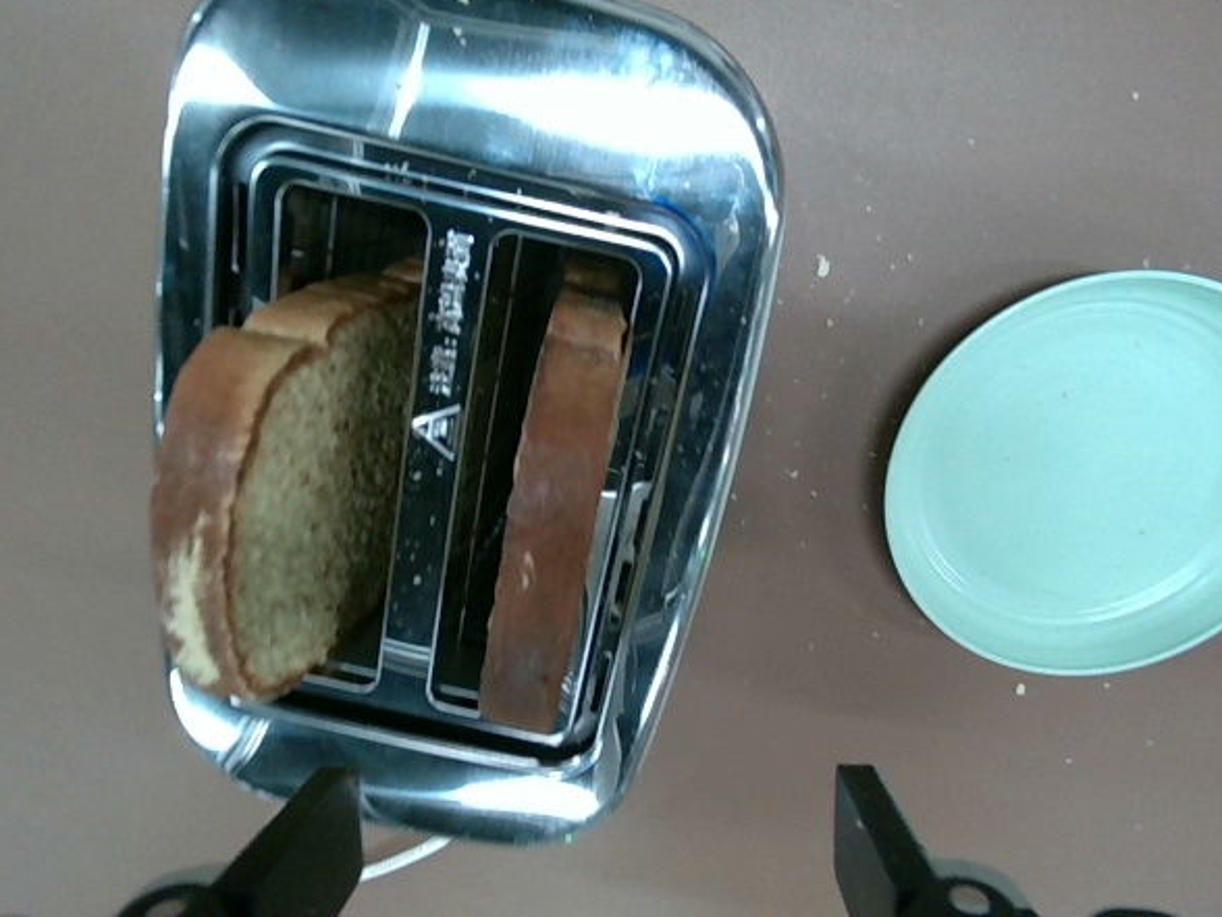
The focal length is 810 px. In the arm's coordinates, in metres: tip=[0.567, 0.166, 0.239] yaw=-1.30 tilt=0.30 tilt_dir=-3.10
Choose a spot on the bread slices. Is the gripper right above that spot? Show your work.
Bread slices: at (291, 500)
Where the gripper would land: (628, 614)
Gap right in the image ≈ -0.078 m
Gap up in the image ≈ 0.044 m
Image right, in the arm's axes = (cos(yaw), sin(yaw)) = (cos(-1.30), sin(-1.30)) = (0.267, -0.964)
Image up, in the arm's axes = (-sin(yaw), cos(yaw)) = (0.964, 0.267)
Move = gap right × image right + gap up × image up = -0.078 × (0.267, -0.964) + 0.044 × (0.964, 0.267) = (0.022, 0.087) m
New position = tip + move = (0.567, 0.166) + (0.022, 0.087) = (0.589, 0.253) m
Distance to move = √(0.022² + 0.087²) = 0.090 m
Lined up (within 0.02 m)? 0.090 ≥ 0.02, so no
